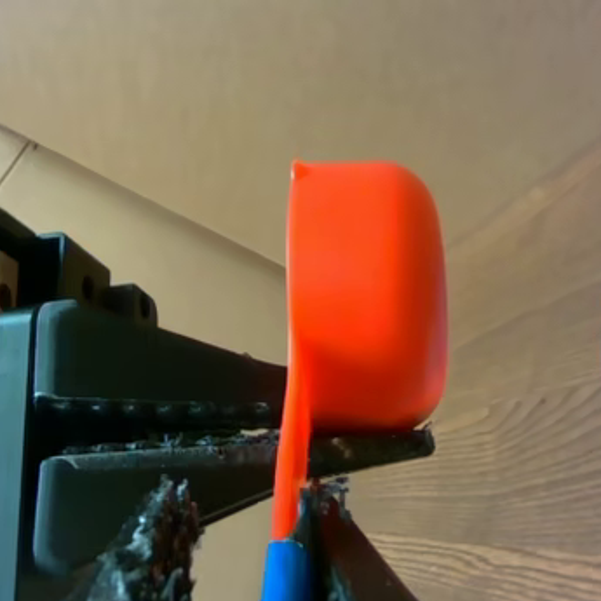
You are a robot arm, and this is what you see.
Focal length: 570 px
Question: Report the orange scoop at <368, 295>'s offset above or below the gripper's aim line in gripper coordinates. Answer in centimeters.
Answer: Up by 3.2 centimeters

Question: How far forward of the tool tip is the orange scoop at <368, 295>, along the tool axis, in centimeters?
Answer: 2.0 centimeters

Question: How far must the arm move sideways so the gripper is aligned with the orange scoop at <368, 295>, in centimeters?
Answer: Right by 2.0 centimeters

